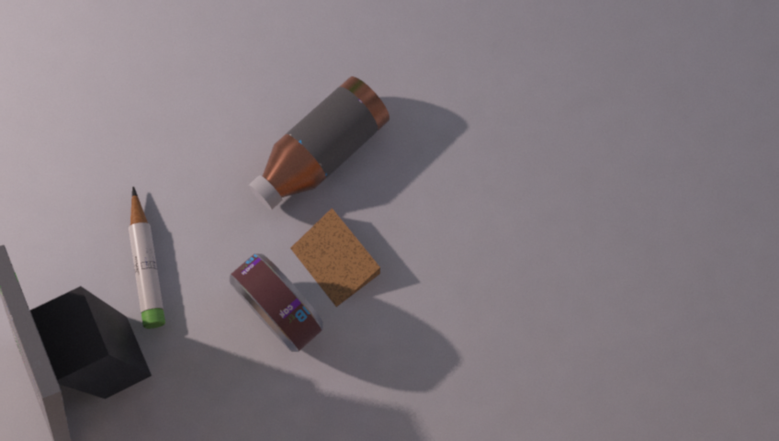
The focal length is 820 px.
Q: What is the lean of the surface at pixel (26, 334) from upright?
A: 71°.
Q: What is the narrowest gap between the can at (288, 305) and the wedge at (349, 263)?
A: 23 mm.
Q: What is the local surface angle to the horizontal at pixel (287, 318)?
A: 35°.
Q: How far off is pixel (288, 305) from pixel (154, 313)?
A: 138 mm.
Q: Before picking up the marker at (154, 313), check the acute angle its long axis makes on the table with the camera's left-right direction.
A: 76°.
